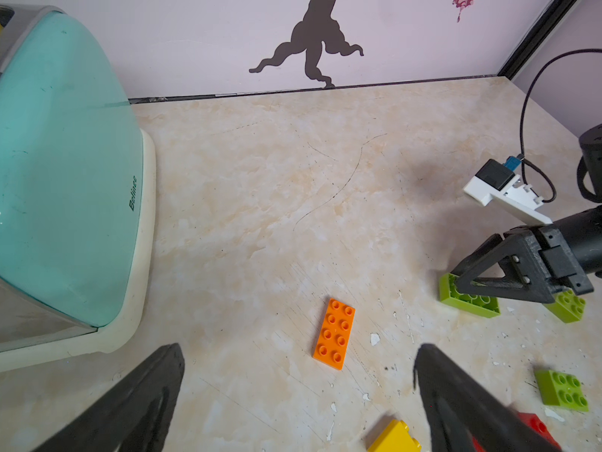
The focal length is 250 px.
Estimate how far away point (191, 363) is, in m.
0.26
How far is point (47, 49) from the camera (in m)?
0.19
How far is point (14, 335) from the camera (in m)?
0.19
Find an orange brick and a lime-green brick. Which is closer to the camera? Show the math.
Orange brick: at (330, 352), depth ~ 26.8 cm
Lime-green brick: at (480, 305), depth ~ 31.5 cm
Comparison: 26.8 < 31.5
Closer to the camera: orange brick
